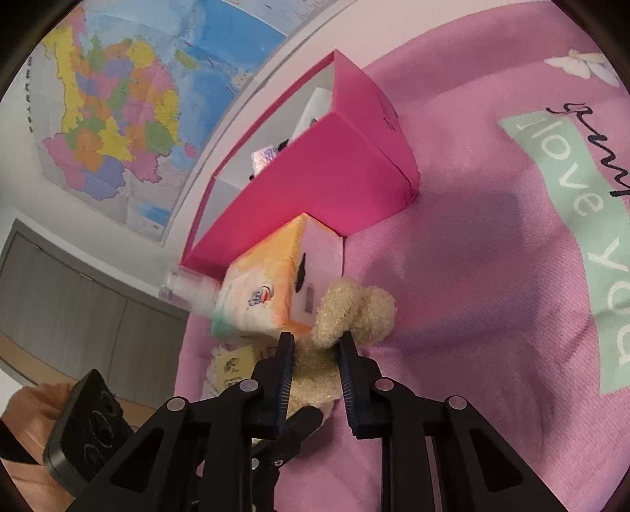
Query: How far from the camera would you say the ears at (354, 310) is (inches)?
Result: approx. 4.6in
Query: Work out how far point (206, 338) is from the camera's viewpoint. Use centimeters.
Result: approx. 39.0cm
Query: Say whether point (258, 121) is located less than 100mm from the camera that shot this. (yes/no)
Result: no
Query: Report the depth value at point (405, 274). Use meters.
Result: approx. 0.146m
